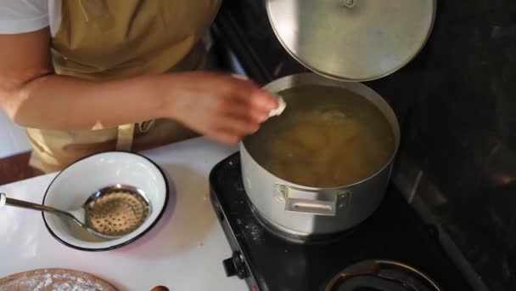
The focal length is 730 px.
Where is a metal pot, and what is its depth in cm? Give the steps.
Position in the image: (311, 199)
Opposite edges: (281, 230), (376, 94)
Span in pixels = sqrt((376 - 281)**2 + (230 - 94)**2) = 166 px
Real span ~ 24.2 cm
Distance = focal length * real span / span in pixels = 730 * 24.2 / 166 = 106.4 cm
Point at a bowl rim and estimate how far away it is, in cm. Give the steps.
Position in the image: (125, 242)
Opposite edges: (47, 229), (167, 183)
Span in pixels = sqrt((167 - 47)**2 + (229 - 183)**2) = 129 px
Real span ~ 21.7 cm
Distance = focal length * real span / span in pixels = 730 * 21.7 / 129 = 122.8 cm
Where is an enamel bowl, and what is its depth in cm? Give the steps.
Position in the image: (98, 179)
Opposite edges: (43, 219), (163, 173)
Span in pixels = sqrt((163 - 43)**2 + (219 - 173)**2) = 129 px
Real span ~ 22.9 cm
Distance = focal length * real span / span in pixels = 730 * 22.9 / 129 = 129.6 cm
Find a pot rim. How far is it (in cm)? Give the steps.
Position in the image: (334, 82)
Opposite edges: (243, 139), (399, 135)
Span in pixels = sqrt((399 - 243)**2 + (139 - 135)**2) = 156 px
Real span ~ 23.6 cm
Distance = focal length * real span / span in pixels = 730 * 23.6 / 156 = 110.4 cm
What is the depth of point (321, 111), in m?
1.187
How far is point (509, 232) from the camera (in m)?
1.012
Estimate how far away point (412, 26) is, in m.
1.009
